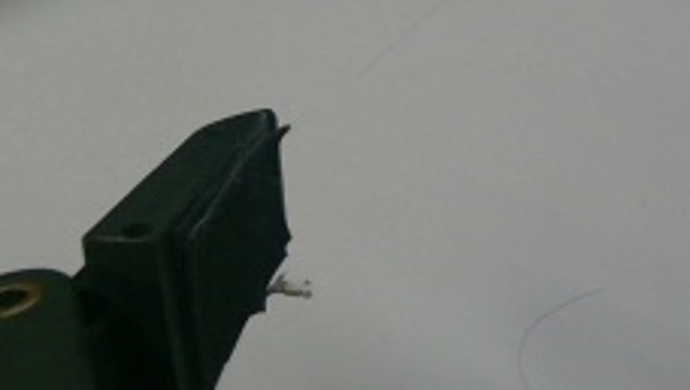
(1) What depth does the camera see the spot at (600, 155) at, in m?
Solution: 0.235 meters
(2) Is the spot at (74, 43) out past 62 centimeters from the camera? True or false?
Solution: false
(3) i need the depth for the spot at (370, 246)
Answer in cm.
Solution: 22.1 centimeters
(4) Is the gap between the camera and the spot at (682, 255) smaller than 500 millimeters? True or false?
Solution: true
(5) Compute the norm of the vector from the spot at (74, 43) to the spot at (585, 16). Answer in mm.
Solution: 256 millimeters
